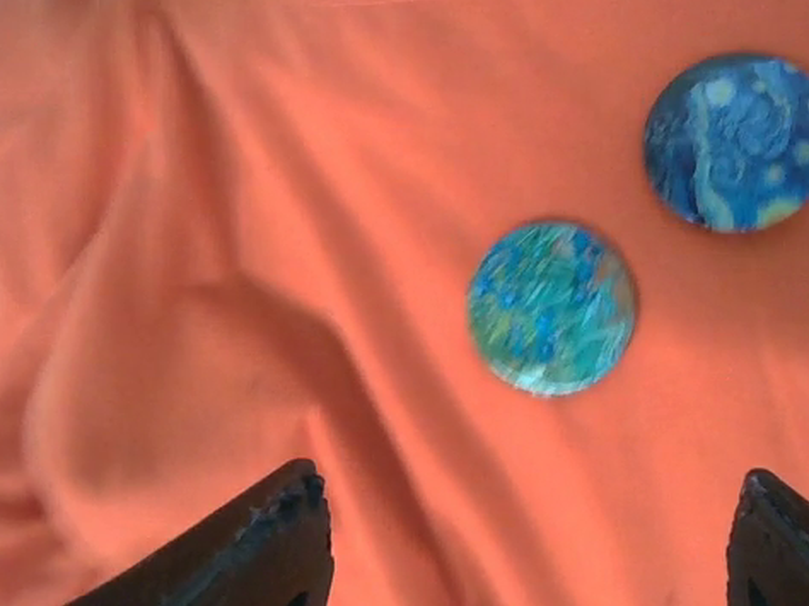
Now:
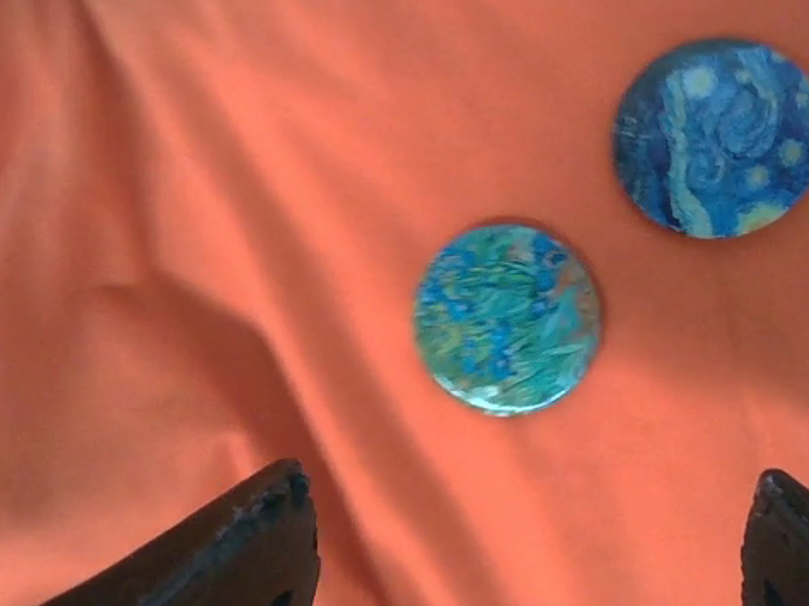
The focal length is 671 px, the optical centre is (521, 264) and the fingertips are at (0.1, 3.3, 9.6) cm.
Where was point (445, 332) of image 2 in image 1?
[496, 321]
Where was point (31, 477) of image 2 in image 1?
[138, 445]
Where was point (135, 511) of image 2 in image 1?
[226, 475]
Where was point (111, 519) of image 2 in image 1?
[206, 481]
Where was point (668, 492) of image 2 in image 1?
[699, 462]
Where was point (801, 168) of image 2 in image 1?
out of view
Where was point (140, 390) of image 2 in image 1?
[228, 373]
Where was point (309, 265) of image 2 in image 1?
[375, 263]
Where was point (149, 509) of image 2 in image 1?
[238, 474]
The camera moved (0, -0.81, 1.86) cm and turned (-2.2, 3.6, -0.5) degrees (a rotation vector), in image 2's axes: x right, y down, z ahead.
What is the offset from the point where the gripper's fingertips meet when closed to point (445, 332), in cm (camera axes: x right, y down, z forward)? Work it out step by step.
In image 1: (496, 321)
Lens distortion: small
Without the rotation = (496, 321) rotated by (2.2, -3.6, 0.5) degrees = (453, 295)
Parallax in y = 295 - 332 = -37 px
Pixels from centre = 295 - 264 = 31 px
Depth = (focal length * move down - pixels from centre * move ahead) / parallax = (671 * (-0.81) - 31 * 1.86) / (-37) = (-543.51 - 57.66) / (-37) = -601.17 / (-37) = 16.2 cm
Right of the camera = (x - centre x) * depth / focal length = (445 - 521) * 16.2 / 671 = -1.8 cm
Down from the camera = (y - centre y) * depth / focal length = (332 - 264) * 16.2 / 671 = 1.6 cm
From the fingertips = (right, down, depth) - fingertips = (-1.8, 1.6, 16.2) - (0.1, 3.3, 9.6) = (-1.9, -1.7, 6.6) cm
Between the fingers? no
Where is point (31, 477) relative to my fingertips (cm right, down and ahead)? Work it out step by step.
In image 1: (138, 445)
Lens distortion: small
Without the rotation = (138, 445) rotated by (2.2, -3.6, 0.5) degrees = (83, 420)
Parallax in y = 420 - 477 = -57 px
Pixels from centre = 420 - 264 = 156 px
Depth = (focal length * move down - pixels from centre * move ahead) / parallax = (671 * (-0.81) - 156 * 1.86) / (-57) = (-543.51 - 290.16) / (-57) = -833.67 / (-57) = 14.6 cm
Right of the camera ≈ -10.8 cm
Down from the camera ≈ 4.7 cm
From the fingertips = (right, down, depth) - fingertips = (-10.8, 4.7, 14.6) - (0.1, 3.3, 9.6) = (-10.9, 1.4, 5.0) cm
Between the fingers? no
